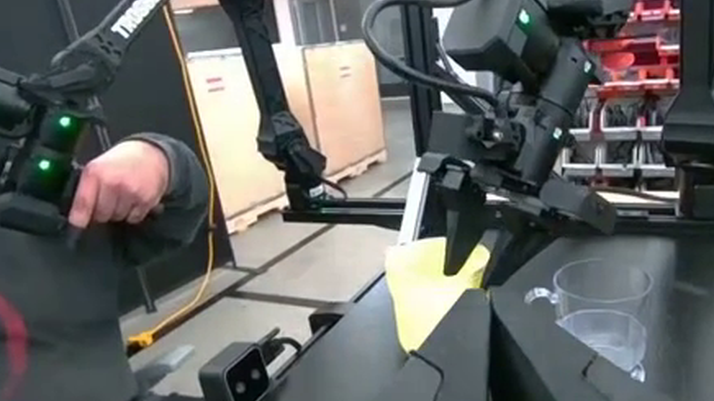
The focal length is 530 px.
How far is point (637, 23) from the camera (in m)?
2.160
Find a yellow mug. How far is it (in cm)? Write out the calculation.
Pixel: (424, 290)
Edge pixels: (394, 299), (480, 282)
Size in the image = √((480 − 394)² + (299 − 282)²) = 88 px
Real size ≈ 7.2 cm
Distance = focal length × real size / size in the image = 530 × 7.2 / 88 = 43.4 cm
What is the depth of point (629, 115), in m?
2.187
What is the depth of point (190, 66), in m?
2.925
